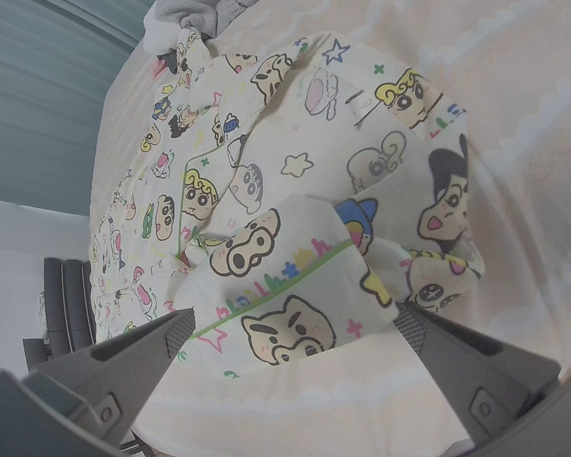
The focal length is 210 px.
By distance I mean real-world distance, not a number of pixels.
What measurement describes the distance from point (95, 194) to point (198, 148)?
58.3 centimetres

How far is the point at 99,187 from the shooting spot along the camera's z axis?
483mm

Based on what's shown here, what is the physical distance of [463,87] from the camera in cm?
9.1

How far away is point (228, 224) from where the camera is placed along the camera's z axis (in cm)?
17.8

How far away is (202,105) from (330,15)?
0.169m

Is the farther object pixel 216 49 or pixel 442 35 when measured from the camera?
pixel 216 49

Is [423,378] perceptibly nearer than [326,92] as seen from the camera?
Yes

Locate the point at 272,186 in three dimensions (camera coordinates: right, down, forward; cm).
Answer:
(-1.0, -3.1, 15.5)

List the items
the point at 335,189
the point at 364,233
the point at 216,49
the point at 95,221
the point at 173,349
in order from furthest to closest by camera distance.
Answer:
the point at 95,221 → the point at 216,49 → the point at 335,189 → the point at 364,233 → the point at 173,349

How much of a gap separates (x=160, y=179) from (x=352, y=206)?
0.236m

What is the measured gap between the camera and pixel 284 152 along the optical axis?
155 mm

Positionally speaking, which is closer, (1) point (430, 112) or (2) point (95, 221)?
(1) point (430, 112)

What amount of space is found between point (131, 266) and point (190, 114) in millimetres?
234

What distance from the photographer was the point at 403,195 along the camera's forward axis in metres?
0.087

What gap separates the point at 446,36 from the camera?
0.306 ft

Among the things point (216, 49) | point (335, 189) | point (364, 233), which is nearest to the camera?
point (364, 233)

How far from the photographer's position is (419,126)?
9.7 centimetres

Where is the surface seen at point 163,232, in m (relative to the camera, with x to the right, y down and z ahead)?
(-0.137, 0.006, 0.220)

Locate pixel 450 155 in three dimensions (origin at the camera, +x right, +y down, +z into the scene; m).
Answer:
(0.073, -0.030, 0.075)

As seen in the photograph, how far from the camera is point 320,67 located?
5.49 inches

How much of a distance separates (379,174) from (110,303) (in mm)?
447

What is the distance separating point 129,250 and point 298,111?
314mm

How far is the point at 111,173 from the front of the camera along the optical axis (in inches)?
16.39
